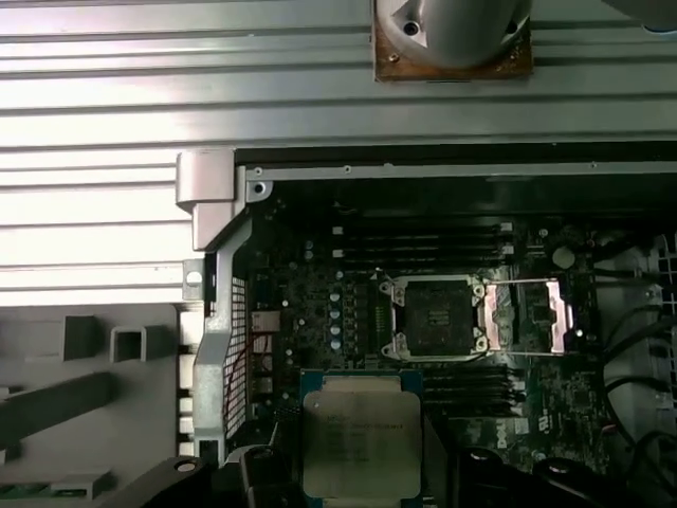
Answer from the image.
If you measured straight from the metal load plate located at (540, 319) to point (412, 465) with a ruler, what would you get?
271 mm

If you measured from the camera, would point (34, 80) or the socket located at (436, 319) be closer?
The socket located at (436, 319), I think.

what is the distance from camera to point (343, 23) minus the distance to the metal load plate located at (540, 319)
By about 59 mm.

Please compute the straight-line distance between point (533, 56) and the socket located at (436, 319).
287 mm or so.

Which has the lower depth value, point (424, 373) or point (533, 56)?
Point (424, 373), I think.

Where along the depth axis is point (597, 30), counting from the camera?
427 mm from the camera.

